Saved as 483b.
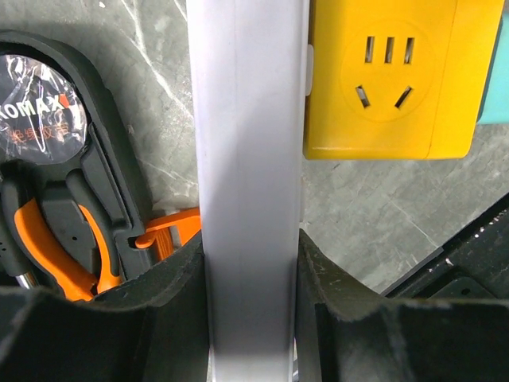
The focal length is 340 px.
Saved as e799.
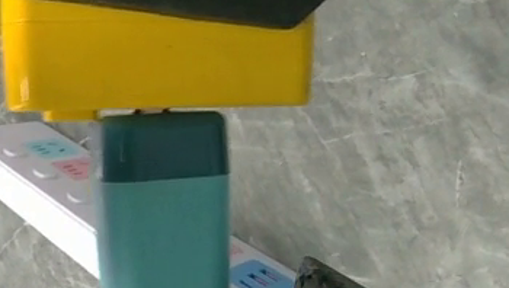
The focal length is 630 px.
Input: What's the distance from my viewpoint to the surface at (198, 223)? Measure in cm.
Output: 12.6
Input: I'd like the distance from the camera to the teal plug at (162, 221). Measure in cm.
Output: 12.4
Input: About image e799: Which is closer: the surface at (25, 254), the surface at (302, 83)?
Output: surface at (302, 83)
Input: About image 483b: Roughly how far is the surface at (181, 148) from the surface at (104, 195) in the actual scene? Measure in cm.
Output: 4.9
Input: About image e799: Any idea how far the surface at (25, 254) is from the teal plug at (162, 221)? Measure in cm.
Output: 50.4
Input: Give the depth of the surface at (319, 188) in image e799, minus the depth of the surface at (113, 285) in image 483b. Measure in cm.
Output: 13.0
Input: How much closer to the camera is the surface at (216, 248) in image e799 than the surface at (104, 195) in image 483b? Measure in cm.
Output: 5.9
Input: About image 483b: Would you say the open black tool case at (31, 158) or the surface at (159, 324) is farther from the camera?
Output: open black tool case at (31, 158)
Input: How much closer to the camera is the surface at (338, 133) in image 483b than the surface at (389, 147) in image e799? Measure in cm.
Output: 20.6
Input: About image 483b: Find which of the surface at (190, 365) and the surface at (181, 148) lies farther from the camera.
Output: surface at (181, 148)
